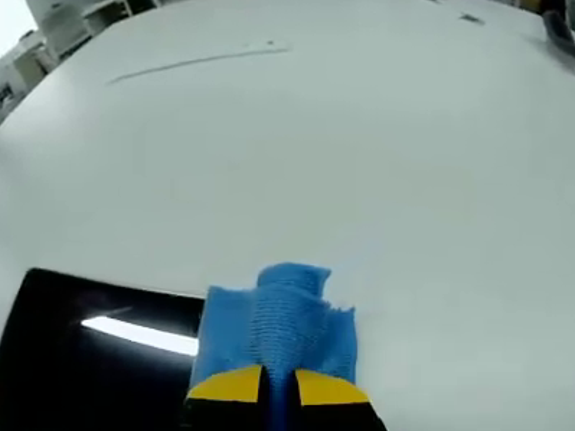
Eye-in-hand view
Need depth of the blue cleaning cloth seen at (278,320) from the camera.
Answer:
It's 4.5 inches away.
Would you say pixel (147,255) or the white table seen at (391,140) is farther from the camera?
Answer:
The more distant is the white table seen at (391,140).
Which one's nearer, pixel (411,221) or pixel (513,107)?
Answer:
Pixel (411,221), it seems.
